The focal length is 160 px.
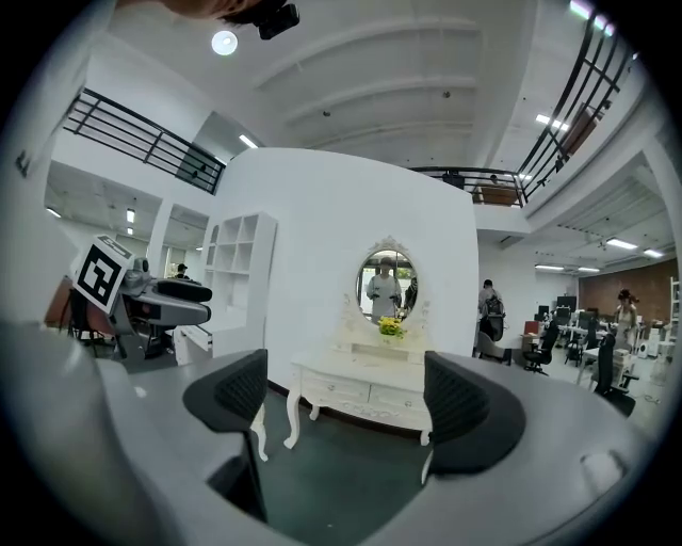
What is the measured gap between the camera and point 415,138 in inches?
146.49

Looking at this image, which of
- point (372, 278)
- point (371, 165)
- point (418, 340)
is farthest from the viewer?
point (371, 165)

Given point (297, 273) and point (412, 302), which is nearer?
point (412, 302)

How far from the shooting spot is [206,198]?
241.8 cm

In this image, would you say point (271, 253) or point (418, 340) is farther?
point (271, 253)

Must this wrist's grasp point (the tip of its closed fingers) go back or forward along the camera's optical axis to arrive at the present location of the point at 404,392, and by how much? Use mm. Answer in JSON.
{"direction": "forward", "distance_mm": 541}

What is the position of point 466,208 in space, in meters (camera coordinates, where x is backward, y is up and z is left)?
(-1.040, 0.508, -0.997)

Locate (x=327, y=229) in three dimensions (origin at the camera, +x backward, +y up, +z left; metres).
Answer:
(-1.426, 0.385, 0.120)

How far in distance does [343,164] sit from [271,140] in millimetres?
4257

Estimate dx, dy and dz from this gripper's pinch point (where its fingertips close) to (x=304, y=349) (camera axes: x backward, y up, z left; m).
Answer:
(-1.259, -0.650, 0.327)

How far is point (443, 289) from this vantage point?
1.027 metres

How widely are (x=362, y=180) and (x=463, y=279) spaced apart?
1.192 meters

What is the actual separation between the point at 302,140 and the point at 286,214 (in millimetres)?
4615

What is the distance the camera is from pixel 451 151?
3681 mm

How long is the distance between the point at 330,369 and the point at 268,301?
3.641ft

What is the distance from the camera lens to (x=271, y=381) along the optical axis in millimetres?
1477

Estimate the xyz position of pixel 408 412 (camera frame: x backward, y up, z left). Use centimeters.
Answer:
(-62.3, -70.6, -34.2)

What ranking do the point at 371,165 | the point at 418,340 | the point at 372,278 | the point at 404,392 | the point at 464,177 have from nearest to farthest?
1. the point at 404,392
2. the point at 418,340
3. the point at 372,278
4. the point at 371,165
5. the point at 464,177

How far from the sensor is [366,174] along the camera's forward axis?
1377 mm

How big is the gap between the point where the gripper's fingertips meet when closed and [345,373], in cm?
82.7

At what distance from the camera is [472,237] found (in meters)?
1.005

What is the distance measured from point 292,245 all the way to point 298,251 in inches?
4.32

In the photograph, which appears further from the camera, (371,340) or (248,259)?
(248,259)

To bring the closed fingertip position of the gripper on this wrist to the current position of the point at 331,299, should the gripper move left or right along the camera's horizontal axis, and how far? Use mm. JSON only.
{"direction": "left", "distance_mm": 66}

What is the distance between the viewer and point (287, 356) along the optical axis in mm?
1441

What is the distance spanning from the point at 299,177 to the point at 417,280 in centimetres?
167.2

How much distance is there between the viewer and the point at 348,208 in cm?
137.7
